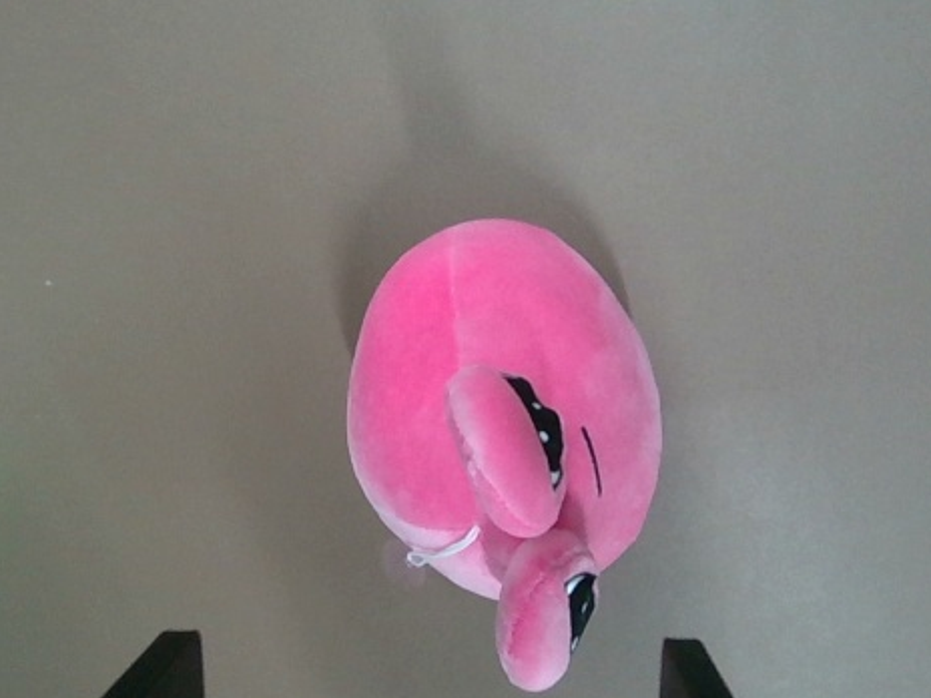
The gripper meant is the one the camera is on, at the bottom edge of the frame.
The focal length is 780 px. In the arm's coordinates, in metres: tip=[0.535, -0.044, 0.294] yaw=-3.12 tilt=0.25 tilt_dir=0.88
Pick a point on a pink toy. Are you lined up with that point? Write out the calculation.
Pink toy: pixel (504, 428)
Going straight down, the gripper lands at: (498, 498)
Gap right in the picture ≈ 0.000 m
Gap up in the picture ≈ 0.021 m
Picture right, in the arm's axes = (cos(yaw), sin(yaw)) = (cos(-3.12), sin(-3.12)) = (-1.000, -0.022)
Picture up, in the arm's axes = (-sin(yaw), cos(yaw)) = (0.022, -1.000)
Move = gap right · picture right + gap up · picture up = 0.000 · (-1.000, -0.022) + 0.021 · (0.022, -1.000) = (0.000, -0.021) m
Target = tip + move = (0.535, -0.044) + (0.000, -0.021) = (0.535, -0.065) m
Distance to move = √(0.000² + (-0.021)²) = 0.021 m
Lined up (within 0.02 m)? 0.021 ≥ 0.02, so no
